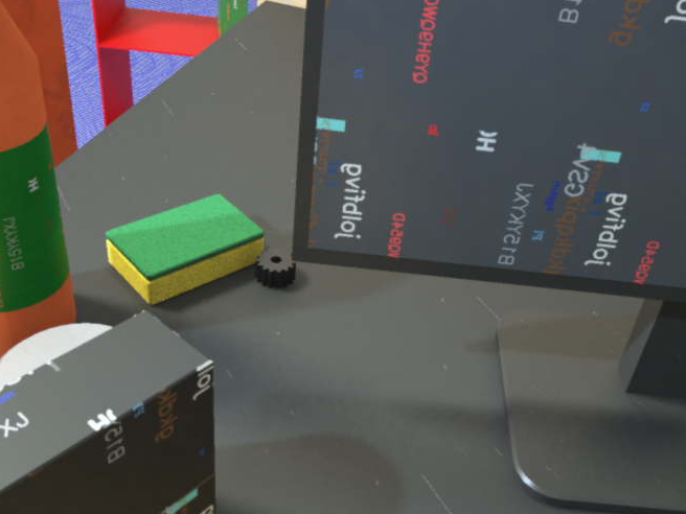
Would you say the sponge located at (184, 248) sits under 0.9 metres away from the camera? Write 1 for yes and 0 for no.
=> 1
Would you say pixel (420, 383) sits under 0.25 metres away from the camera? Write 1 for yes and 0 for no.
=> 0
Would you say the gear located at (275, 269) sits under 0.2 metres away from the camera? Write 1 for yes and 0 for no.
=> 0
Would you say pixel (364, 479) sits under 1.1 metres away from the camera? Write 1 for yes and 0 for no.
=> 1
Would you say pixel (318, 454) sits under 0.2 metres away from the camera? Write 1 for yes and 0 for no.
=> 0
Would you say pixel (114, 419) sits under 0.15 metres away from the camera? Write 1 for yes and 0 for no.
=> 0
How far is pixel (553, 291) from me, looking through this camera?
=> 0.635 metres
